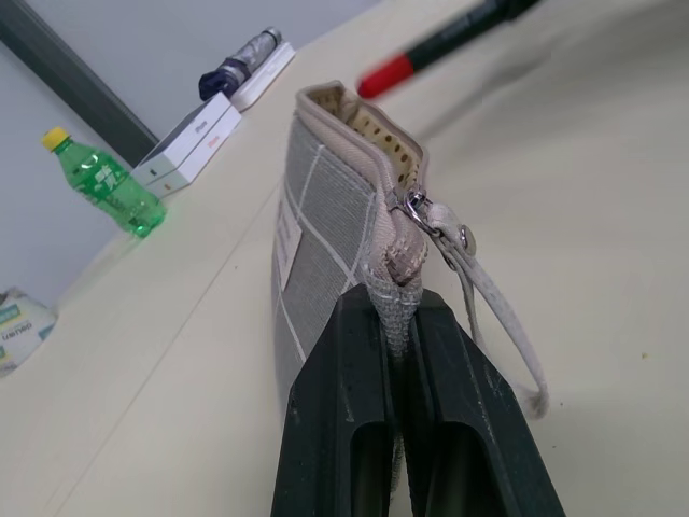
From where this photo was taken, how far away is the surface at 244,227 (m)? No need to be exact. Format: JSON

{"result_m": 0.38}

does the surface at 249,49 exceed 0.3m in distance from the camera
Format: JSON

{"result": true}

depth check: the surface at 521,84 vs the surface at 118,87, which is farther
Format: JSON

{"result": "surface at 118,87"}

